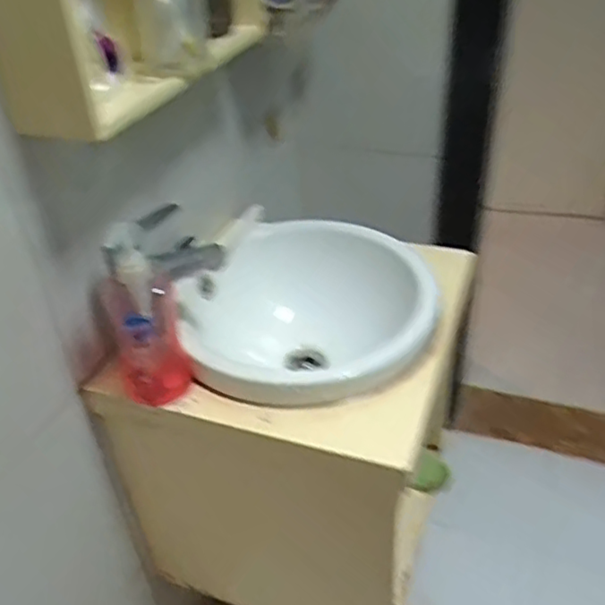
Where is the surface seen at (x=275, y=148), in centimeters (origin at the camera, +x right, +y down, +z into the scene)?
(-5.2, -29.6, 122.1)

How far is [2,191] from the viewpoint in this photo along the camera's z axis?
64.8 cm

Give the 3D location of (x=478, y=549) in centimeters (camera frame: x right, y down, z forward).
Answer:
(41.9, 58.7, 151.5)

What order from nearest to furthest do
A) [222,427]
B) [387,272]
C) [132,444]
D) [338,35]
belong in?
1. [222,427]
2. [132,444]
3. [387,272]
4. [338,35]

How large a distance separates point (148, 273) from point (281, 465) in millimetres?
286

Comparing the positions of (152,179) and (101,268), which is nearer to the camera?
(101,268)

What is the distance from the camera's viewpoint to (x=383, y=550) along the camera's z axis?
841mm

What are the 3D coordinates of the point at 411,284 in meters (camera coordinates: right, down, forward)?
(0.166, -0.028, 0.972)

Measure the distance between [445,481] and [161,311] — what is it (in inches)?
31.06

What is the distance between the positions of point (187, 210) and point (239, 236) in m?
0.379

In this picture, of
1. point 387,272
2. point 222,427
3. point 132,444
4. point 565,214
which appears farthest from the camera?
point 565,214

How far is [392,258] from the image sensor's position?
0.971m

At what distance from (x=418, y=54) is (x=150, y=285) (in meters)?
0.685

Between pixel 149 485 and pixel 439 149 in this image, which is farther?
pixel 439 149

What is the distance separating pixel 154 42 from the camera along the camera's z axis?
705 mm

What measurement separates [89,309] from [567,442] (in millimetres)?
1428

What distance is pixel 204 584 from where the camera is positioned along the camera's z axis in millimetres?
1074

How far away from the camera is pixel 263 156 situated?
3.972 feet

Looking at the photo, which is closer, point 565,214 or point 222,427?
point 222,427

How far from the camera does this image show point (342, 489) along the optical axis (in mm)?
778

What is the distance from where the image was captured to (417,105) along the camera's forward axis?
1.194 meters

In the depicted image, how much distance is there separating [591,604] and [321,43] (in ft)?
4.395

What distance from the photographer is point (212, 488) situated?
2.925 ft
